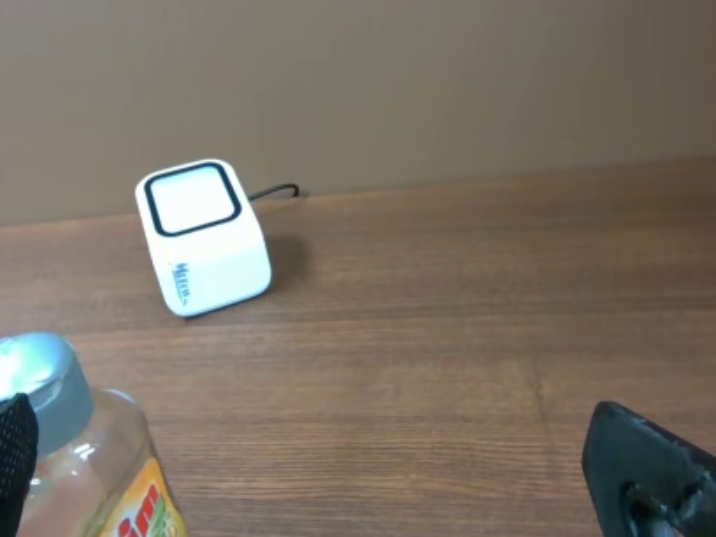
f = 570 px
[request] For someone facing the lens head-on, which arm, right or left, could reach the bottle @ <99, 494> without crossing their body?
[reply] Right
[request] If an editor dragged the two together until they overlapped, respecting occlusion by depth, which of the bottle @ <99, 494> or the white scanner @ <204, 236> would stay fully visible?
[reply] The bottle
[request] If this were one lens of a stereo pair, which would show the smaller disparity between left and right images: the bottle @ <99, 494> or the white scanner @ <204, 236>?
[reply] The white scanner
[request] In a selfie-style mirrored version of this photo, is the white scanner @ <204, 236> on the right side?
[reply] Yes
